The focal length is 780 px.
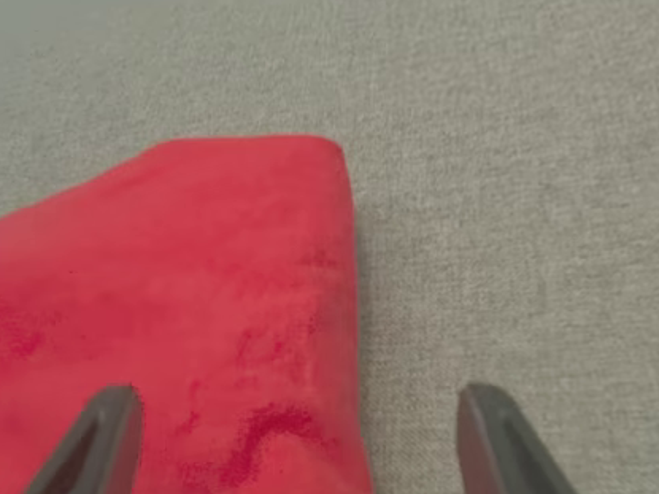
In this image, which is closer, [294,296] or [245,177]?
[294,296]

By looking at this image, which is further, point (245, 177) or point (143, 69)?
point (143, 69)

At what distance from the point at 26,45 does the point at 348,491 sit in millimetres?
300

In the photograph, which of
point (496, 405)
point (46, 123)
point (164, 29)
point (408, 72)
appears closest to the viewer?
point (496, 405)

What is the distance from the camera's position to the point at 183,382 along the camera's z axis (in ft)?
0.463

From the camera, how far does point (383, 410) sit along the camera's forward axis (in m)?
0.161

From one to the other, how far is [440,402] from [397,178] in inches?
2.74

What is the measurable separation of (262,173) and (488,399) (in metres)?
0.090

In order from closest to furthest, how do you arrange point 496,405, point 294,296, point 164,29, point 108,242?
1. point 496,405
2. point 294,296
3. point 108,242
4. point 164,29

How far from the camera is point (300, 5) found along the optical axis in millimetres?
296

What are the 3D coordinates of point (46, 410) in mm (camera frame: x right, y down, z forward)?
(-54, 31, 145)

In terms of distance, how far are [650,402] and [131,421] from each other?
0.322 feet

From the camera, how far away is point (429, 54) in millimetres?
244

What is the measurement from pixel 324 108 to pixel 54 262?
102 millimetres

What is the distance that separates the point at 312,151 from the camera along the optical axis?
0.181 metres

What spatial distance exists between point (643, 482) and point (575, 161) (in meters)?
0.084

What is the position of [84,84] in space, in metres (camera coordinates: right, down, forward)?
(-0.094, -0.062, 0.304)

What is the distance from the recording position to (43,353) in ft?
0.512

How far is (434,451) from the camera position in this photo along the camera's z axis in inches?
5.96

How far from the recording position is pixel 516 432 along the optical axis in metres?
0.093

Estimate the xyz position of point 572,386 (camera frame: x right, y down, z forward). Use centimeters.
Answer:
(4.7, 2.7, 15.3)

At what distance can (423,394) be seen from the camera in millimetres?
161

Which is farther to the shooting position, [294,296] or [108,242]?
[108,242]
